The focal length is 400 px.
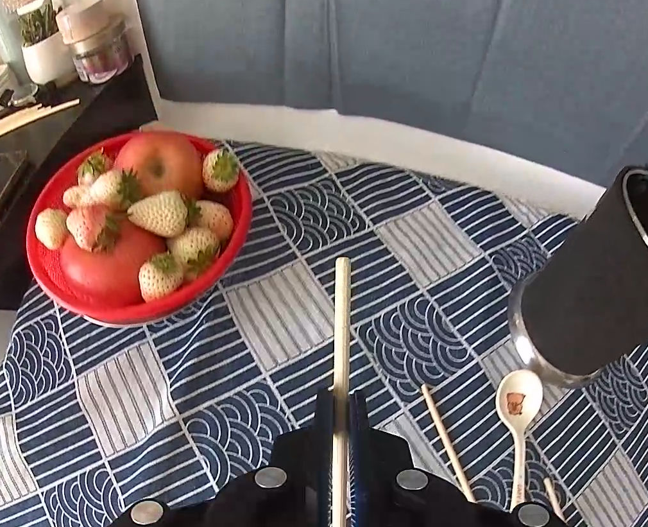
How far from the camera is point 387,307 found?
0.32m

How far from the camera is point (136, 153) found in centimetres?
26.4

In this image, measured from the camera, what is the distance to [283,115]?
46.0 centimetres

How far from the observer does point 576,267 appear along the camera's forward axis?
235mm

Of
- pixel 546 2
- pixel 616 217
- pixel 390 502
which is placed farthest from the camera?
pixel 546 2

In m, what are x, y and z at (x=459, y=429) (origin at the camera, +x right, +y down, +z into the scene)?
(0.101, 0.122, 0.265)

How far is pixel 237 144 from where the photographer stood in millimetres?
405

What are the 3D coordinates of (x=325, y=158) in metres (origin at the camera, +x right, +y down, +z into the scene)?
(0.001, -0.109, 0.401)

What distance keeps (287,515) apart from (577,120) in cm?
45.7

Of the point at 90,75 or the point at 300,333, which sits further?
the point at 90,75

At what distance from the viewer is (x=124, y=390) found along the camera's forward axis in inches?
10.49

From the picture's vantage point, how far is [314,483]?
7.5 cm

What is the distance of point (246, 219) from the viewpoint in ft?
0.94

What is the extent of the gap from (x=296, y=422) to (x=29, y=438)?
0.745 feet

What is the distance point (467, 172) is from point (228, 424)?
0.37 metres

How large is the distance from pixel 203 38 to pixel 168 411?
1.265ft

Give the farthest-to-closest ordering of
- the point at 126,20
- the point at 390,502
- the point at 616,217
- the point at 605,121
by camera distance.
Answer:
the point at 126,20 > the point at 605,121 > the point at 616,217 > the point at 390,502

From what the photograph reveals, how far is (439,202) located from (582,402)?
237 millimetres

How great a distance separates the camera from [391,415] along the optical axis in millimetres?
270

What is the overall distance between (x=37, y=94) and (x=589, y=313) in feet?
1.97

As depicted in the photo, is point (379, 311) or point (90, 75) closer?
point (379, 311)

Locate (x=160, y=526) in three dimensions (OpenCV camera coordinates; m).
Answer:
(-0.032, 0.049, 0.059)
